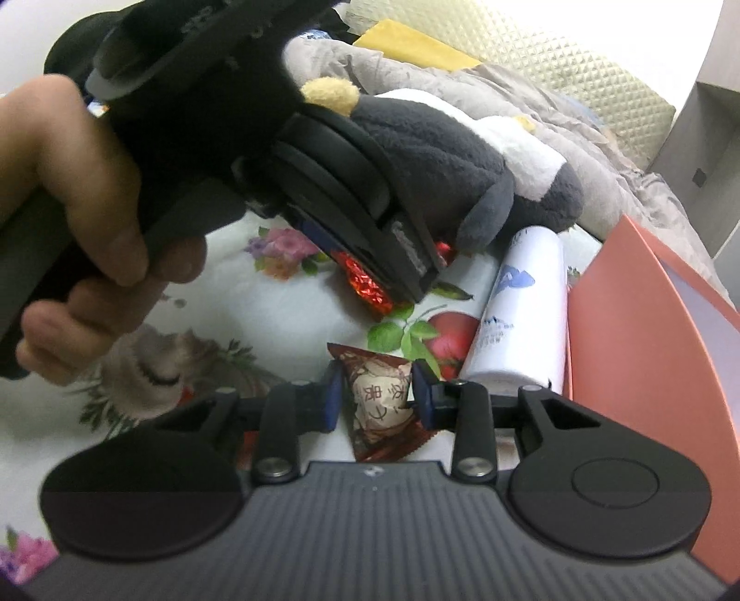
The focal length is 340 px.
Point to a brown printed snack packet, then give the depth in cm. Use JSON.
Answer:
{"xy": [382, 398], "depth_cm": 12.9}

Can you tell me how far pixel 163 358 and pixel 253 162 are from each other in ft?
0.390

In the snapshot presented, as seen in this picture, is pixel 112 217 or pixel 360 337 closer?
pixel 112 217

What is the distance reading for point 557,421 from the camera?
0.245 feet

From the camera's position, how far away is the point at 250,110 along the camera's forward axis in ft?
0.268

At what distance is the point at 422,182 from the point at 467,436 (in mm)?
187

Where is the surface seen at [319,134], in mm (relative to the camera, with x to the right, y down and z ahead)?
(-17, -45, 95)

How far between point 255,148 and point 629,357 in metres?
0.196

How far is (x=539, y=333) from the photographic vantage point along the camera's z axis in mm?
176

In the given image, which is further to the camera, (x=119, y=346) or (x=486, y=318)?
(x=486, y=318)

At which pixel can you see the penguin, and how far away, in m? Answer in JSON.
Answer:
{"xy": [430, 153], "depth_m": 0.211}

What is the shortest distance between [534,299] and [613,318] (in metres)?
0.055

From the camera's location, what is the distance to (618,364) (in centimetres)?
15.2

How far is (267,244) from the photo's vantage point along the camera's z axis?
23.9cm

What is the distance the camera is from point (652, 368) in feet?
0.397

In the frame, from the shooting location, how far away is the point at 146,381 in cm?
13.7

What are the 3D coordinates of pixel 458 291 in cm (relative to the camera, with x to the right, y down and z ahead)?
(6.6, 0.4, 27.1)

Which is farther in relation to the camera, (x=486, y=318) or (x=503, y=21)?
(x=503, y=21)

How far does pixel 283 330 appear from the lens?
193 mm

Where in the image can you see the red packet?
(366,287)
